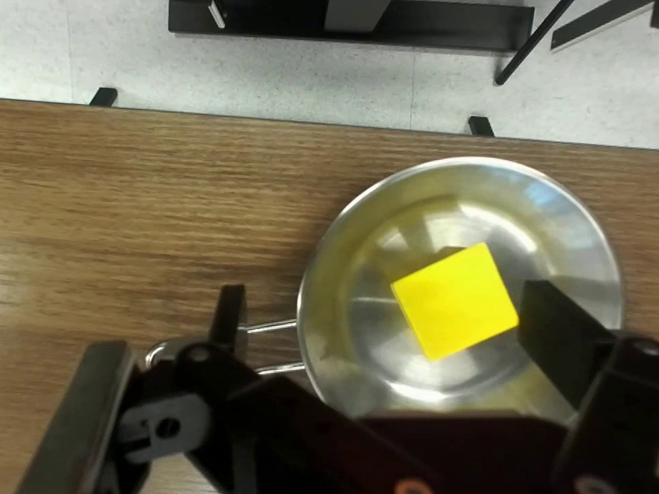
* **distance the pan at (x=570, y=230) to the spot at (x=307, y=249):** 5 inches
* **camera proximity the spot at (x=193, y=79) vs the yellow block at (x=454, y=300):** The yellow block at (x=454, y=300)
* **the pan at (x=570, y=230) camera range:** 9 inches
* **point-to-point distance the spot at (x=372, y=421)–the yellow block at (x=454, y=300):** 5 inches
